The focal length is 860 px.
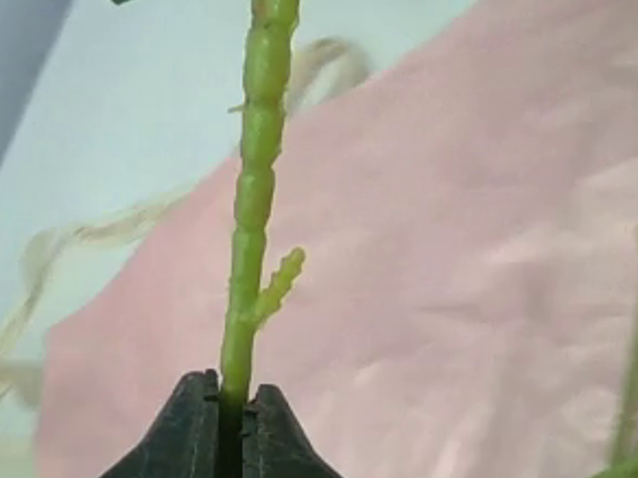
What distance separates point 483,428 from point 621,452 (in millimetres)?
53

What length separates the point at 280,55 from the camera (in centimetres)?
13.0

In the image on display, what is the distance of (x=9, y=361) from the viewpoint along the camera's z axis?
0.57 metres

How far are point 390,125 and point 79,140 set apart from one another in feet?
1.02

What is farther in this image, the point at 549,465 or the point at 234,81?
the point at 234,81

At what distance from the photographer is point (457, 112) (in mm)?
404

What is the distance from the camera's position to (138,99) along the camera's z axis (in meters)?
0.61

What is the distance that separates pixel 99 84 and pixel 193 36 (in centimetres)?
10.9

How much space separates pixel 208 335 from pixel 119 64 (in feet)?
1.03

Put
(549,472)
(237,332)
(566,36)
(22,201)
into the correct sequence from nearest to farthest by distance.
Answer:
1. (237,332)
2. (549,472)
3. (566,36)
4. (22,201)

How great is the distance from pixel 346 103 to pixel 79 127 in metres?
0.29

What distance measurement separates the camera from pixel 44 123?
0.70m

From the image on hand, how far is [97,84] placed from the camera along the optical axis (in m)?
0.67

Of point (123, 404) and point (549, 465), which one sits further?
point (123, 404)

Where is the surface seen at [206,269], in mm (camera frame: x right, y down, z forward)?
(-59, 16, 442)

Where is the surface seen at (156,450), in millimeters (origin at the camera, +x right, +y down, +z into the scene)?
(-20, 26, 103)

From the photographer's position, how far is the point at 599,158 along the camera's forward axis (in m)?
0.34

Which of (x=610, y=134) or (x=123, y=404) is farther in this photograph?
(x=123, y=404)

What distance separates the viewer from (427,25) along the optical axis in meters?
0.45

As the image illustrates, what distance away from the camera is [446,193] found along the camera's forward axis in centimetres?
38.6

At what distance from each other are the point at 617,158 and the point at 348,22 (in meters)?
0.20

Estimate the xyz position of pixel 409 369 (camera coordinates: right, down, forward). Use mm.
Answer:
(37, 54, 354)

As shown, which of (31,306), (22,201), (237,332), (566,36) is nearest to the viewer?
(237,332)
